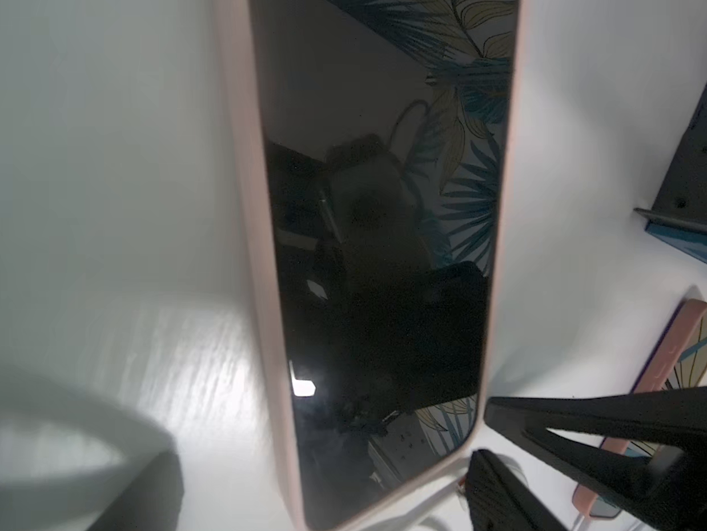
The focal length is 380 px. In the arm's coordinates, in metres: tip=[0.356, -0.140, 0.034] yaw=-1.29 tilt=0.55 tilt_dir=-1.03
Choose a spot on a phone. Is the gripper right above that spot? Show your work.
Phone: pixel (690, 341)
Going straight down, the gripper lands at: (308, 443)
Gap right in the image ≈ 0.269 m
Gap up in the image ≈ -0.053 m (measured parallel to the ground, though from here the point appears above the landing spot)
Image right, in the arm's axes = (cos(yaw), sin(yaw)) = (cos(-1.29), sin(-1.29)) = (0.277, -0.961)
Image up, in the arm's axes = (-sin(yaw), cos(yaw)) = (0.961, 0.277)
Move = gap right × image right + gap up × image up = 0.269 × (0.277, -0.961) + (-0.053) × (0.961, 0.277) = (0.024, -0.273) m
Goal = tip + move = (0.356, -0.140) + (0.024, -0.273) = (0.380, -0.413) m
Distance to move = √(0.024² + (-0.273)²) = 0.274 m
Lined up (within 0.02 m)? 0.274 ≥ 0.02, so no
